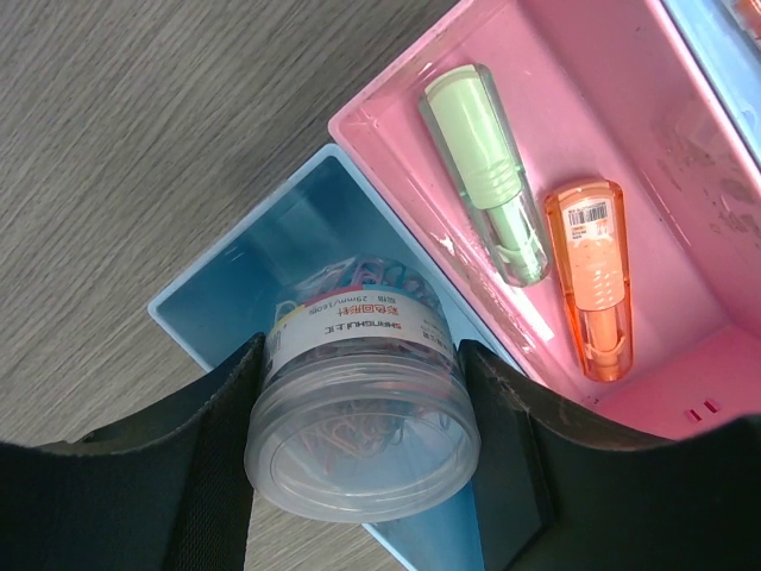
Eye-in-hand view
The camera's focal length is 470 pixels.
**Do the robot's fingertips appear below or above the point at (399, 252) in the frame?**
Below

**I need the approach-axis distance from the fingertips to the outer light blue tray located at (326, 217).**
6.3 cm

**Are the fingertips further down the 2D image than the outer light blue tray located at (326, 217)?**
Yes

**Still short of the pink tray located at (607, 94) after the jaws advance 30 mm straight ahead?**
Yes

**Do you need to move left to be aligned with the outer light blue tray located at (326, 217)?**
Yes

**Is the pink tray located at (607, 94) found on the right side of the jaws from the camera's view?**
Yes

